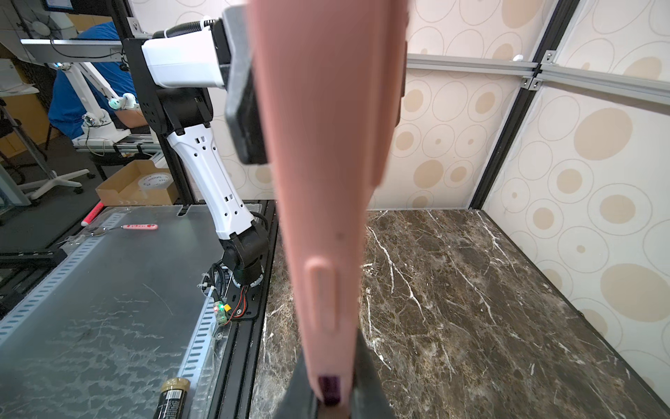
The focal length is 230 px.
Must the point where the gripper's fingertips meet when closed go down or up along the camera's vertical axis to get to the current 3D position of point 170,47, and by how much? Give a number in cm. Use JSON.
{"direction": "up", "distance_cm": 22.4}

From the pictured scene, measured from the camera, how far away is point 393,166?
789 millimetres

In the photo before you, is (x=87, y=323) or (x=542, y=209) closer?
(x=87, y=323)

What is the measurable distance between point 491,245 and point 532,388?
36.4 cm

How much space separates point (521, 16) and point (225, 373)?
3.279 ft

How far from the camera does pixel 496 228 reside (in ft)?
2.516

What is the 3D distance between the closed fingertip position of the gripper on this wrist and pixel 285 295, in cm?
47.0

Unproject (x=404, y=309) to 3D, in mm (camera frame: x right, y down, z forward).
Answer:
(155, 212, 519)

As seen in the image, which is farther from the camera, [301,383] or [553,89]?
[553,89]

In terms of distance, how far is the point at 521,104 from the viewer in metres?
0.693

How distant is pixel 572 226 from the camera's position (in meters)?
0.586

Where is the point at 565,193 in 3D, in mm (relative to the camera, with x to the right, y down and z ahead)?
(593, -33, 602)

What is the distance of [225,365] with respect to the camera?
0.413 meters

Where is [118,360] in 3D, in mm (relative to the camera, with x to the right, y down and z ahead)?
(-380, 251, 410)

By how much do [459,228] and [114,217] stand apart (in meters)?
1.053

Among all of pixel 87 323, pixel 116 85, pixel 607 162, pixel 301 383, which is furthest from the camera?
pixel 116 85

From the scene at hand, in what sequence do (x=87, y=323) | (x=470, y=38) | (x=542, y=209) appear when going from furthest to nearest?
(x=542, y=209)
(x=470, y=38)
(x=87, y=323)

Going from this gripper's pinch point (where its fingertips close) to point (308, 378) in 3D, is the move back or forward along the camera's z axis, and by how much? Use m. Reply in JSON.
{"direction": "back", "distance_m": 0.028}

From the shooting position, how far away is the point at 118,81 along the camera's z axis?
1.007m

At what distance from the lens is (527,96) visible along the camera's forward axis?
2.226ft

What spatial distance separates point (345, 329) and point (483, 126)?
0.878 metres

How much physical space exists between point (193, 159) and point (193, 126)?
49mm

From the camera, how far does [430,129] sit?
0.732 m

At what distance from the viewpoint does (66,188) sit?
6.712 feet

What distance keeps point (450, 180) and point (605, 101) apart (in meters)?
0.395

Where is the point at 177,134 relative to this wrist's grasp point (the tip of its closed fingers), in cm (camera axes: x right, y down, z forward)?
(-24.6, -15.7, 27.1)

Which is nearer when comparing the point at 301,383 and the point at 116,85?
the point at 301,383
